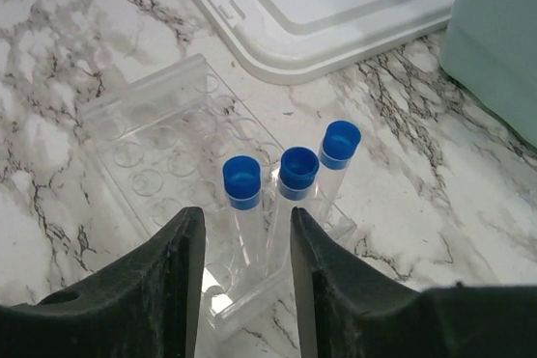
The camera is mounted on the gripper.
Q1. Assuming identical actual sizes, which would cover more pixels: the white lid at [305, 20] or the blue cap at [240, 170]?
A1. the blue cap

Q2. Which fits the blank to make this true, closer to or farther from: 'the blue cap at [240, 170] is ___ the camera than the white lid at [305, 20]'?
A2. closer to

